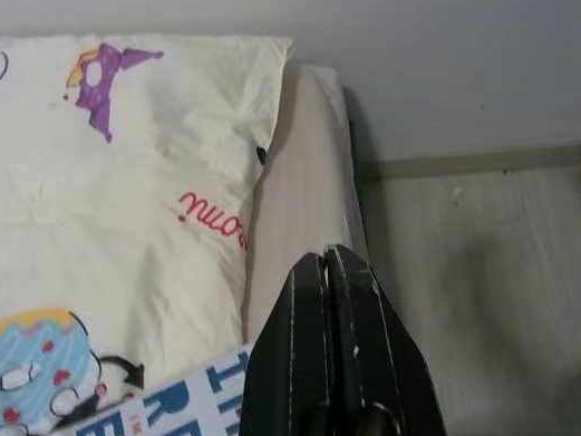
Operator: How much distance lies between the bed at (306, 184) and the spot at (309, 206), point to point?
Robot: approx. 3.0 centimetres
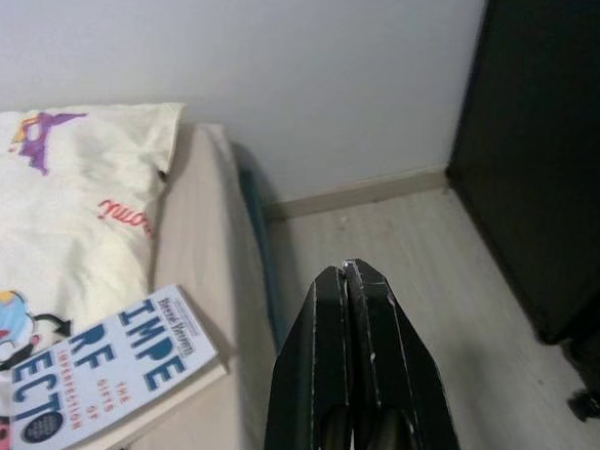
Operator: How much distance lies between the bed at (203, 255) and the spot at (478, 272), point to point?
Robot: approx. 65.2 centimetres
